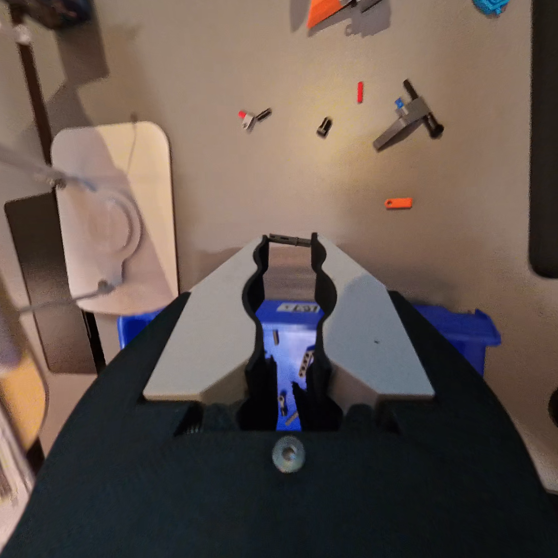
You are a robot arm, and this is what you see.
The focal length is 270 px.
What is the range offset of the point at <197, 72> behind the point at <518, 312> (mm)?

37 millimeters

Give the depth of the point at <70, 244> relative to the camera. Give it in mm.

367 millimeters

Camera-wise, the thin dark pin at <289, 239> or the point at <64, 298>, which is closer?

the thin dark pin at <289, 239>

Between the point at <518, 312> and the thin dark pin at <289, 239>, what's the distance (mm)?

232 millimeters

Estimate depth: the point at <46, 443>. Give it in mm.

480 millimeters

What depth would a depth sensor at the camera report for the point at <434, 146> (mm)?

227 millimeters

